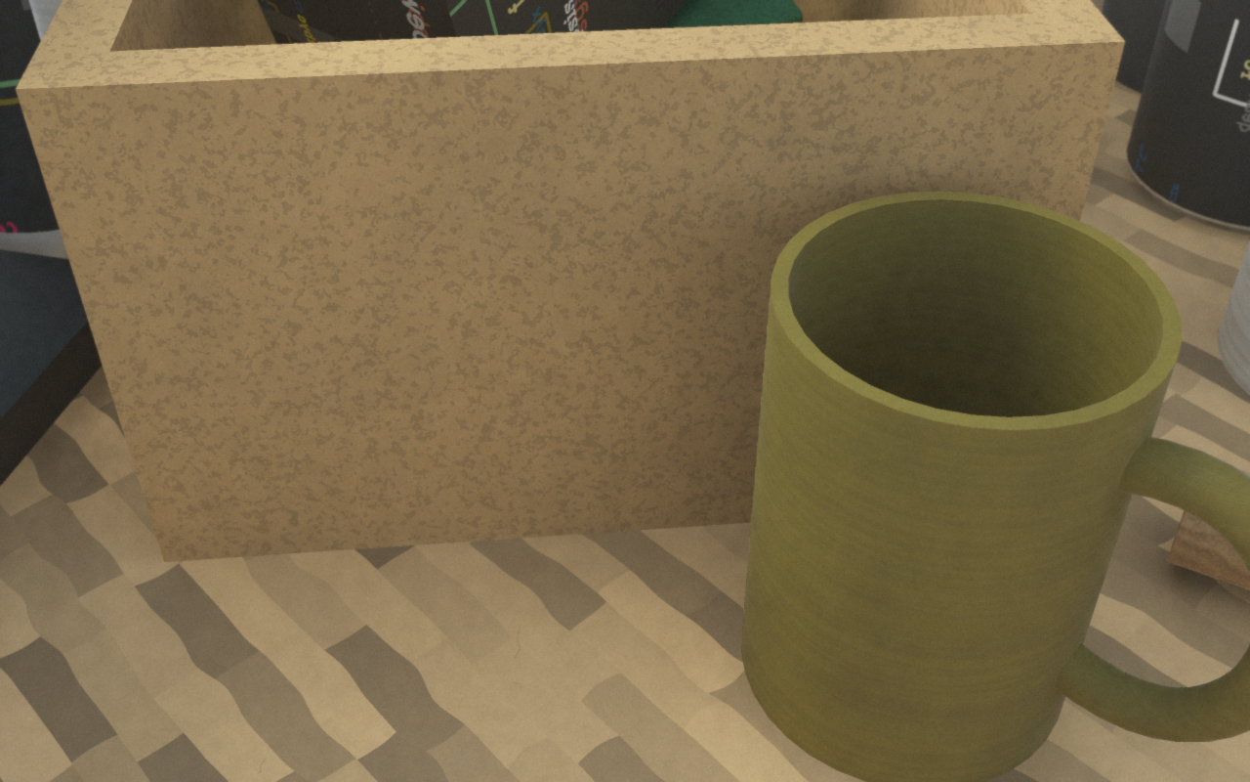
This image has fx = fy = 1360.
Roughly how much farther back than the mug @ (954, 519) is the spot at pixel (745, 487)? I'd say 96 mm.
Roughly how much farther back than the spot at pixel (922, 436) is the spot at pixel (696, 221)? I'd say 57 mm.
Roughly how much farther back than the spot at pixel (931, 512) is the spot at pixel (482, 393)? I'd say 71 mm.
